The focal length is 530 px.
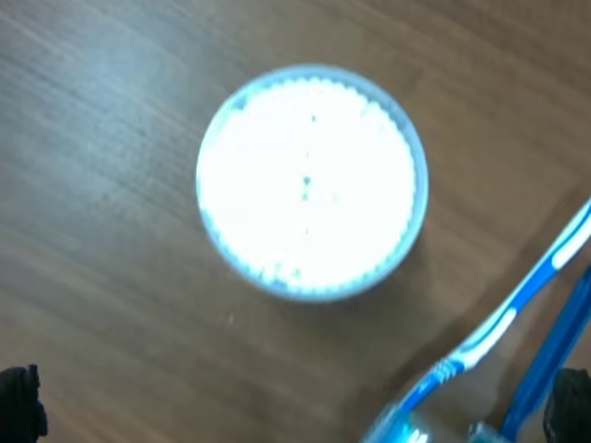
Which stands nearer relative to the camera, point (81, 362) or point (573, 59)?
point (81, 362)

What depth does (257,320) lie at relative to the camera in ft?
0.851

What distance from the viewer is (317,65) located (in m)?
0.269

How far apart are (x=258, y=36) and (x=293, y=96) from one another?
0.098m

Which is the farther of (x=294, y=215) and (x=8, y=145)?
(x=8, y=145)

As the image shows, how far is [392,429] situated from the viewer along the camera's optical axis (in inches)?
9.88

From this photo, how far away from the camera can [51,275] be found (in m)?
0.252

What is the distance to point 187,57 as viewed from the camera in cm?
26.3

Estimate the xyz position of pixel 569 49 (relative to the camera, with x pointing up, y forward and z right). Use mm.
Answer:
(93, 282, 149)

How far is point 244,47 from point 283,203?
0.385 feet

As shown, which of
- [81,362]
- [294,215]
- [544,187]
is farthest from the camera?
[544,187]

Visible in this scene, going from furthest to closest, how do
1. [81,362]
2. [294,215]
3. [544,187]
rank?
[544,187] → [81,362] → [294,215]

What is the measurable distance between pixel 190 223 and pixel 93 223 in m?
0.047

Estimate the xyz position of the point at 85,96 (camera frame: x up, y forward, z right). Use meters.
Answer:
(0.062, 0.258, -0.103)

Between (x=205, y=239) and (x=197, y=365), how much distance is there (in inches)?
2.41

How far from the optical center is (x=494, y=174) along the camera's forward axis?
27.4cm

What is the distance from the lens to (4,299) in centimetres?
24.9

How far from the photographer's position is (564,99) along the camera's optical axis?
0.919 feet

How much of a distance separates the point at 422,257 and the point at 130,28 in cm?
18.7

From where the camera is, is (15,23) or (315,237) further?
(15,23)

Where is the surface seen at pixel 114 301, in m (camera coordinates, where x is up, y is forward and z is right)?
(-0.038, 0.254, -0.087)

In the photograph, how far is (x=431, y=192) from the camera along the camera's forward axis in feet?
0.889

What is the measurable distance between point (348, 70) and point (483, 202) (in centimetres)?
9.8
